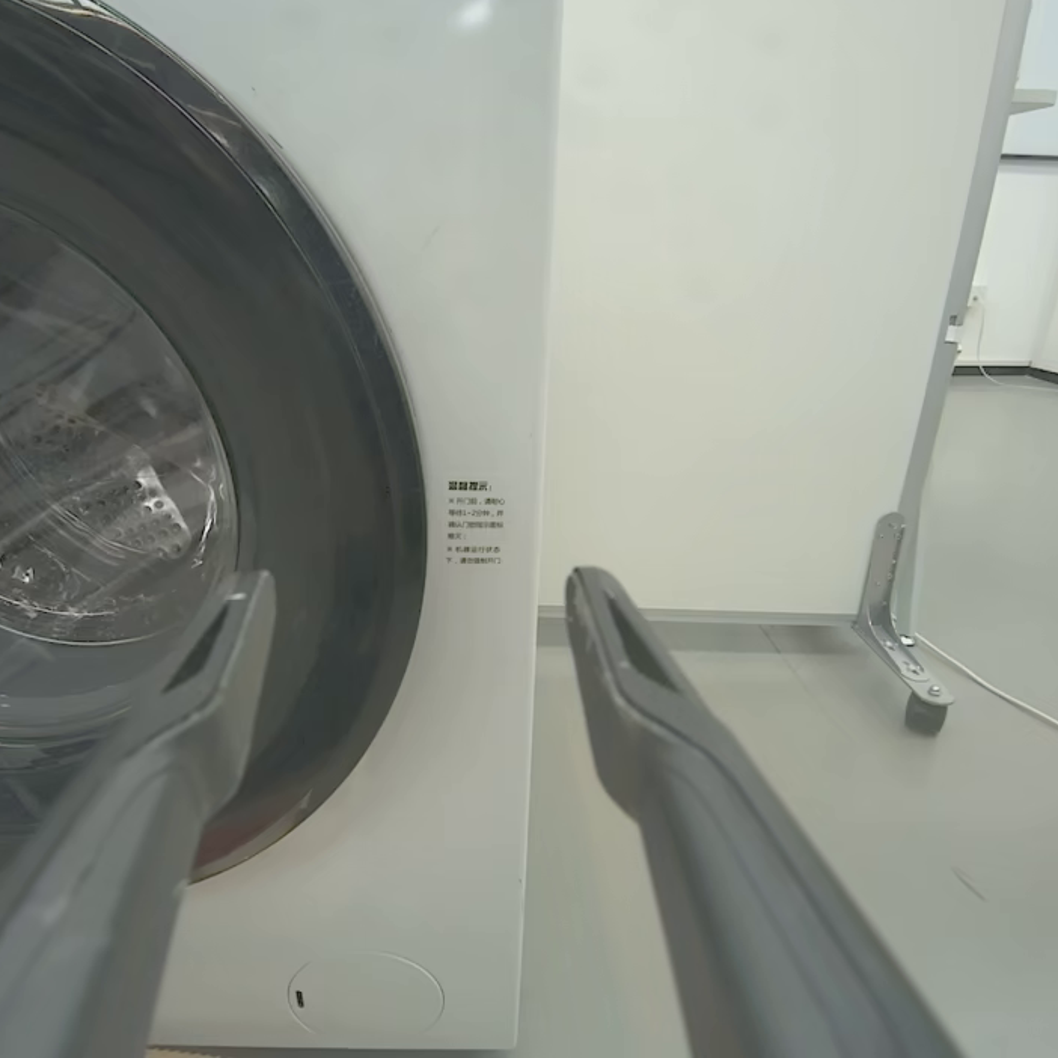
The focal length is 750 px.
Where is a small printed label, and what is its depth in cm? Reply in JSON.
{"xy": [475, 505], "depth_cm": 39.3}
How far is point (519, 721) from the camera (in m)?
0.450
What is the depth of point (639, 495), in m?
1.048
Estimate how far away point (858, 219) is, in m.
0.896
